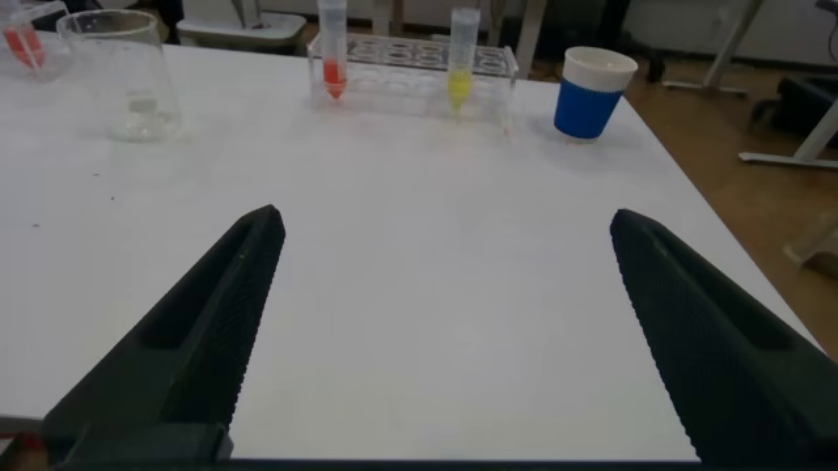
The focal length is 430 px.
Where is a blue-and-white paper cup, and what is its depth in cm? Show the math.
Pixel: (600, 69)
Opposite edges: (587, 139), (603, 49)
Apparent size = √((603 - 587)² + (139 - 49)²) = 91 px
True size ≈ 10.0 cm
Depth = focal length × true size / apparent size = 430 × 10.0 / 91 = 47.3 cm
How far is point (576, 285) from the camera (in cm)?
33.5
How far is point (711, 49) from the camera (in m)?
3.269
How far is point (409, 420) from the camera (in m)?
0.244
